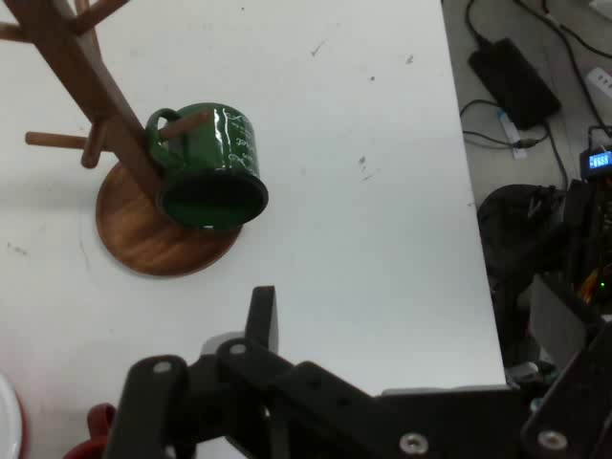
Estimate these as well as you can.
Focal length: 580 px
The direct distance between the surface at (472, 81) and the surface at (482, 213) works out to 14.2 in.
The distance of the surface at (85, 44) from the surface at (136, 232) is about 10.0 in.
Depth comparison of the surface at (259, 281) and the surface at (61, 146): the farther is the surface at (259, 281).
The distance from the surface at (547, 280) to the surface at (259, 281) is 15.7 in.
